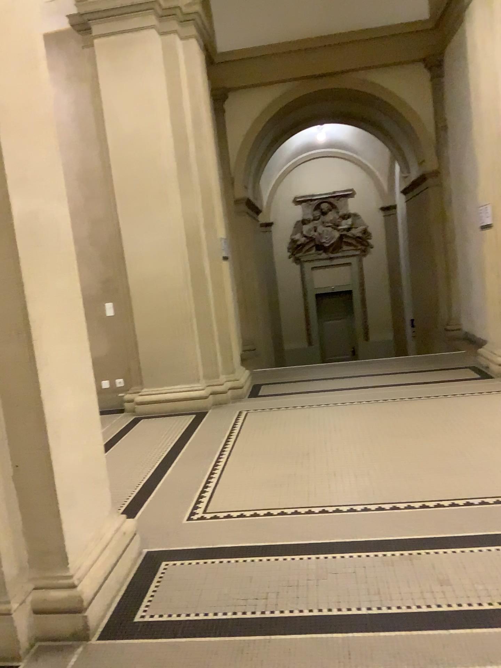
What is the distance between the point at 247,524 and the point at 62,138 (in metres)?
2.26

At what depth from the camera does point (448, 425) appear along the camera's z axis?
4418mm

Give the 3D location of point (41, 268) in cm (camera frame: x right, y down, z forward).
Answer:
(-89, -25, 238)

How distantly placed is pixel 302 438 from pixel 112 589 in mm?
2362

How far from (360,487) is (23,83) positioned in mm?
2823

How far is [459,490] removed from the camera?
324 cm

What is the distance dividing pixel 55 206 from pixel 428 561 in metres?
2.33

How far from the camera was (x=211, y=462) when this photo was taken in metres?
4.23

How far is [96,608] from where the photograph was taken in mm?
2330

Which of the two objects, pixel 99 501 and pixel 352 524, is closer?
pixel 99 501

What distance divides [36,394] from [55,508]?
0.49m

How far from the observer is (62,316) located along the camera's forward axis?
8.34 feet

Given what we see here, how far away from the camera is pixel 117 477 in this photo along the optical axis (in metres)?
4.09

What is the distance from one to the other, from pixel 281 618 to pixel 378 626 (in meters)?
0.39

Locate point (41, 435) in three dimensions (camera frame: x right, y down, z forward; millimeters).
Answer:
(-854, 449, 2281)

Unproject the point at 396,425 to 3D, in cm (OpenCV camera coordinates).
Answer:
(122, 82, 461)

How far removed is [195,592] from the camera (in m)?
2.52

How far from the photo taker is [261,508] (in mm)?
3322

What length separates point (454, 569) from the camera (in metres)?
2.47
